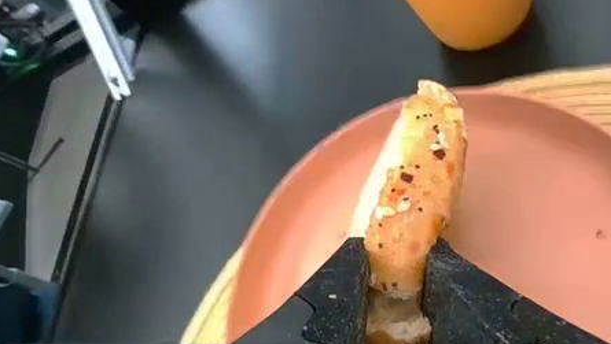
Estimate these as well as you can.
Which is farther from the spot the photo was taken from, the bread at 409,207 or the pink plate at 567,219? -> the pink plate
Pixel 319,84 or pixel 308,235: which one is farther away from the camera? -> pixel 319,84
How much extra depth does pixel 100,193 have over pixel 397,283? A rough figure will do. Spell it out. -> twenty-nine centimetres
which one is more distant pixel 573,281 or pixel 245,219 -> pixel 245,219
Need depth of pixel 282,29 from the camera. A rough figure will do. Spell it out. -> thirty-six centimetres
